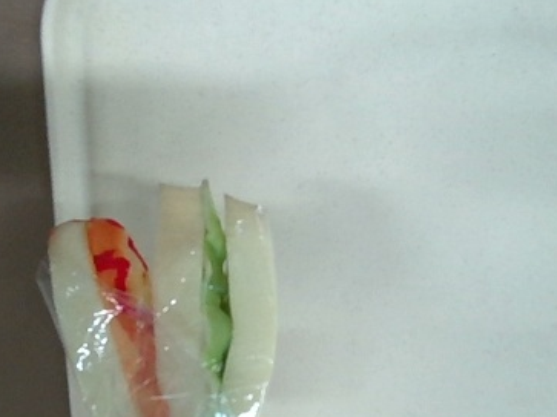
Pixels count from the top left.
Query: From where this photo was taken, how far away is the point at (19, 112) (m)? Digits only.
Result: 0.194
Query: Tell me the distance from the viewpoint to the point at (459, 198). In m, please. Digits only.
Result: 0.223
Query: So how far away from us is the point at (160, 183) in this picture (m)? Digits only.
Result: 0.202
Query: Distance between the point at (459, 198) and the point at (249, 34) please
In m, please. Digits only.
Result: 0.095
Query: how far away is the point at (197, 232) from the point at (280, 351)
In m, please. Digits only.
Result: 0.098
